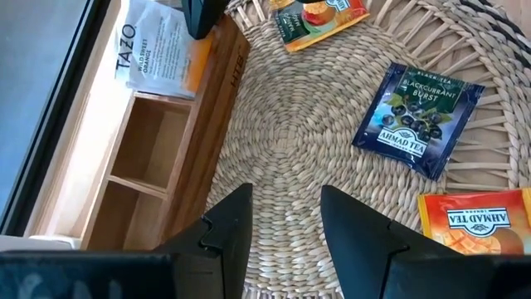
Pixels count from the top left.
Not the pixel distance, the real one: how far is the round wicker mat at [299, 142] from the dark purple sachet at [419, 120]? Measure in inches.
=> approx 3.6 in
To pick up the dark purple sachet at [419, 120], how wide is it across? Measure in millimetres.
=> Probably around 64 mm.
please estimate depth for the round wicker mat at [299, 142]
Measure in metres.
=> 0.227 m.
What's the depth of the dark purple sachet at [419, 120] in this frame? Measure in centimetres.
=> Close to 19.3 cm.
